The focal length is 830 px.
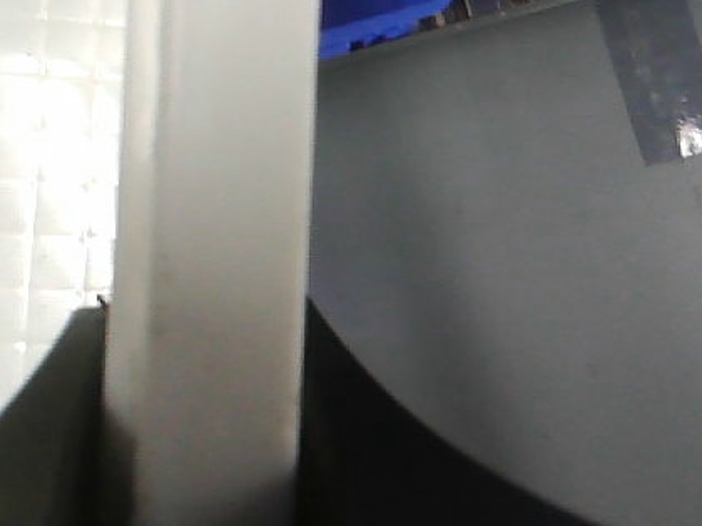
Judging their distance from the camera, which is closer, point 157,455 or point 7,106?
point 157,455

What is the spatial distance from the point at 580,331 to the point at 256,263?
969 millimetres

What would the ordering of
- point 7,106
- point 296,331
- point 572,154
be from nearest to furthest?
point 296,331, point 7,106, point 572,154

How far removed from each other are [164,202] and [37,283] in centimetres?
27.4

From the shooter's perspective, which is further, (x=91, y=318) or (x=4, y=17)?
(x=4, y=17)

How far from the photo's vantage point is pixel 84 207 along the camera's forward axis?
33.6 centimetres

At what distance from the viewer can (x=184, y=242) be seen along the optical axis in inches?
3.34

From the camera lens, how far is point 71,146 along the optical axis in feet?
0.905

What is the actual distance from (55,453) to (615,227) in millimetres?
1018

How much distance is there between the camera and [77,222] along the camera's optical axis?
0.343m

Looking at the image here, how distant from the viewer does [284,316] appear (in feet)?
0.290

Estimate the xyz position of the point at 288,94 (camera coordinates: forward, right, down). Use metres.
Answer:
(0.086, -0.007, -0.018)

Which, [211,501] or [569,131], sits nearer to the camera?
[211,501]

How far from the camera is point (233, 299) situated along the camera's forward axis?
87mm

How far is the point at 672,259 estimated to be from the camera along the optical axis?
1.037m

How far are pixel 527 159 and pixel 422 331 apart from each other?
239 millimetres

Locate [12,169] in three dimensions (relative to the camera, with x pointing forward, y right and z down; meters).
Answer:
(0.269, -0.110, -0.031)

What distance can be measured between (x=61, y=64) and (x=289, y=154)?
20.8 centimetres

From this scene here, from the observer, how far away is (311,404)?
92 mm

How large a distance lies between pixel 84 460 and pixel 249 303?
0.072 feet

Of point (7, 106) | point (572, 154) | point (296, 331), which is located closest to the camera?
point (296, 331)

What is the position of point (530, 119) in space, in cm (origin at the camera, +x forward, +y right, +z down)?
(100.3, 21.8, -17.5)

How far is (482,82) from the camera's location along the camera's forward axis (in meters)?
1.016
